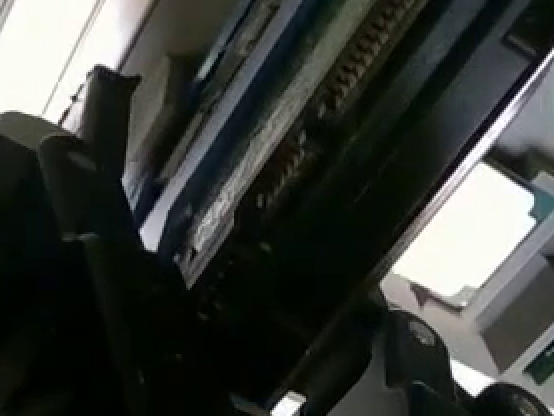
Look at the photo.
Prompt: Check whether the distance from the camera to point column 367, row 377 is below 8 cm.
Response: No

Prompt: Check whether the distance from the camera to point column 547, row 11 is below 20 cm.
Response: Yes

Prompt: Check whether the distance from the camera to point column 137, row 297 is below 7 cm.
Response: No

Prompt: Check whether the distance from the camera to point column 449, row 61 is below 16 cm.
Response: Yes

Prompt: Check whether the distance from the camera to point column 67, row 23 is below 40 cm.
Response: Yes

